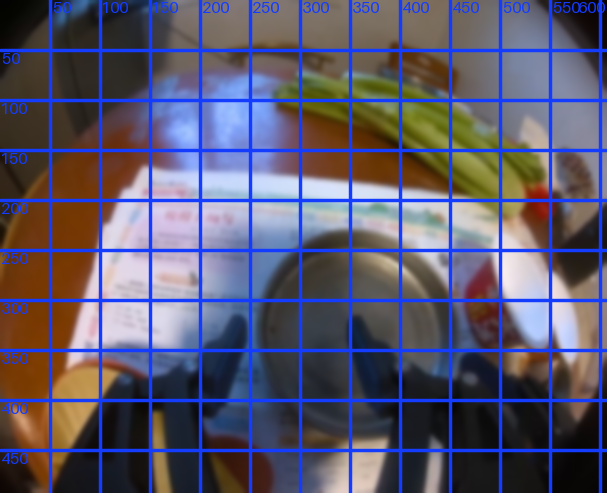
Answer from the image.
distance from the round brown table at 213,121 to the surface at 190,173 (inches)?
4.3 in
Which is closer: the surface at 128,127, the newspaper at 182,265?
the newspaper at 182,265
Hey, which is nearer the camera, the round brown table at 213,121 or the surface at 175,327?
the surface at 175,327
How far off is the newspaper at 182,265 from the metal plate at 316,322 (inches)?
3.9 in
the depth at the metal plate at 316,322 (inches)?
5.7 in
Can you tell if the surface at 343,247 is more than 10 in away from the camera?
no
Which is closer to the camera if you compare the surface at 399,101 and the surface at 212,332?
the surface at 212,332
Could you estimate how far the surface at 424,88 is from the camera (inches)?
14.5 in
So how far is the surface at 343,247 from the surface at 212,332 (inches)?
4.2 in
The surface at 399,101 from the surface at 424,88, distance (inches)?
9.7 in
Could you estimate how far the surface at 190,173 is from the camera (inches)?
7.8 in
